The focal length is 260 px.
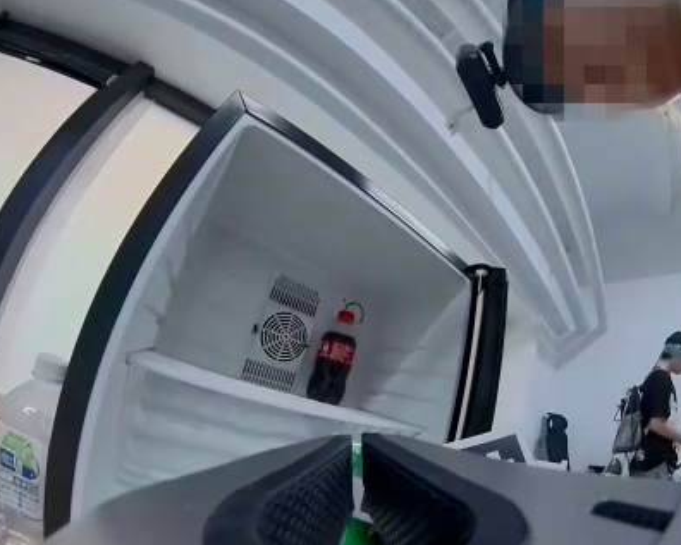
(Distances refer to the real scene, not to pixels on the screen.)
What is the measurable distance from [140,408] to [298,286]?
302 mm

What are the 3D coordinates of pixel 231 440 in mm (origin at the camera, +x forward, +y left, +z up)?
(321, 164, -246)

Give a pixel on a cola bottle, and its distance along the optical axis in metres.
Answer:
(332, 358), 0.389 metres

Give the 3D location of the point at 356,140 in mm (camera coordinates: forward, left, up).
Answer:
(867, -55, 466)

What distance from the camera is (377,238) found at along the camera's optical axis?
339 millimetres

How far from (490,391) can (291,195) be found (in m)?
0.36

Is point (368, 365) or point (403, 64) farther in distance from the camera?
point (403, 64)

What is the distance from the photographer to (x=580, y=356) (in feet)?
6.02

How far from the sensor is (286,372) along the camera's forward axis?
0.39 metres

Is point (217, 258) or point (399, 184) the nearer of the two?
point (217, 258)

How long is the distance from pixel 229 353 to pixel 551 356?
279.5 centimetres

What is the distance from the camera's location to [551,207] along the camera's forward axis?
3.514 feet

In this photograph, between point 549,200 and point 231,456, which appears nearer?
point 231,456

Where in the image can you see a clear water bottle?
(23, 453)

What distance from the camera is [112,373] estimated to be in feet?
0.45

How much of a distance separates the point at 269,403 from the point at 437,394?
23.3 centimetres

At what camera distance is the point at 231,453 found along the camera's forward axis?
0.32m

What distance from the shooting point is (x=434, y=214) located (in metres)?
1.08

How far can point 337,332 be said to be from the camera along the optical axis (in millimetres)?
415
